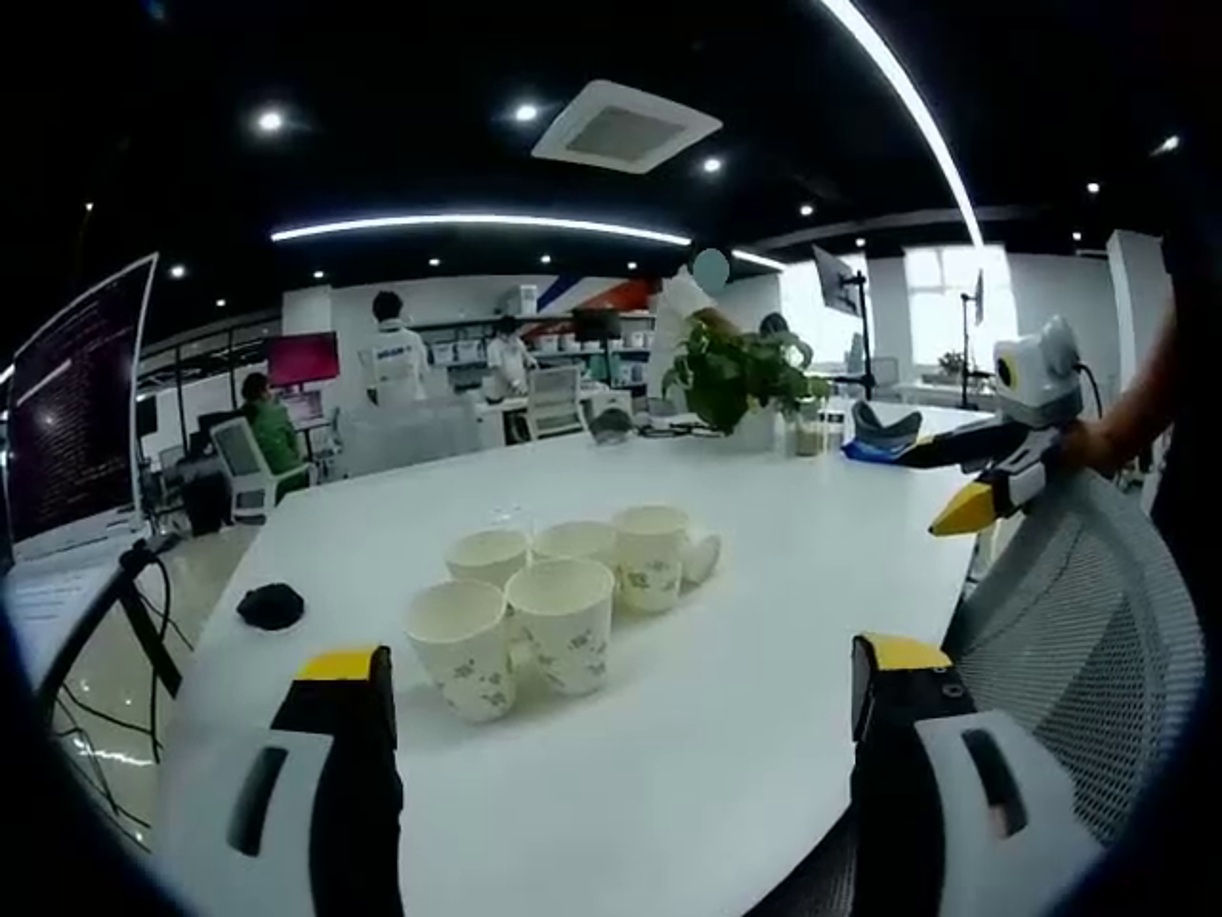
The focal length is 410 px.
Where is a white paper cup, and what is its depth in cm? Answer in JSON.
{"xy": [652, 577], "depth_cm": 33.6}
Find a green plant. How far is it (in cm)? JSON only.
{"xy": [728, 373], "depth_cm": 83.2}
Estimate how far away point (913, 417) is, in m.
0.678
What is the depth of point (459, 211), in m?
3.306
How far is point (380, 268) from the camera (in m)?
3.976
